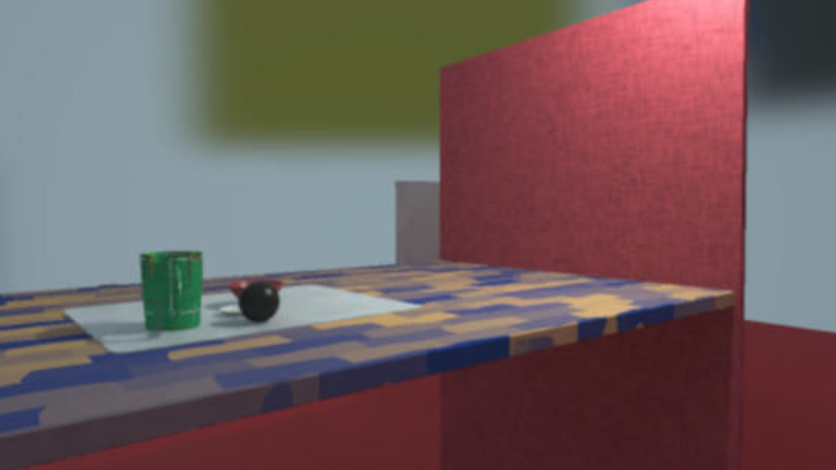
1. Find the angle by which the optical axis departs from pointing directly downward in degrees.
approx. 87°
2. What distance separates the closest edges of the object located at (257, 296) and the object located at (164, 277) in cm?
approx. 4.9 centimeters
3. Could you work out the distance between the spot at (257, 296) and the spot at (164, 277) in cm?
approx. 12.1 centimeters
